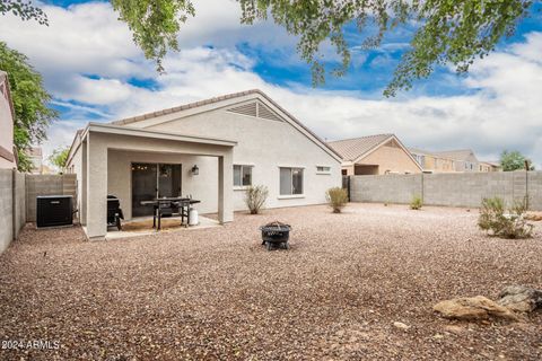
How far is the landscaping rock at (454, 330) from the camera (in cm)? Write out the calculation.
Opposite edges: (444, 326), (464, 332)
True size ≈ 21.9 cm
Size in the image = sqrt((464 - 444)^2 + (332 - 326)^2) = 21 px
Focal length ≈ 270 px
Distance = focal length * true size / size in the image = 270 * 21.9 / 21 = 281.6 cm
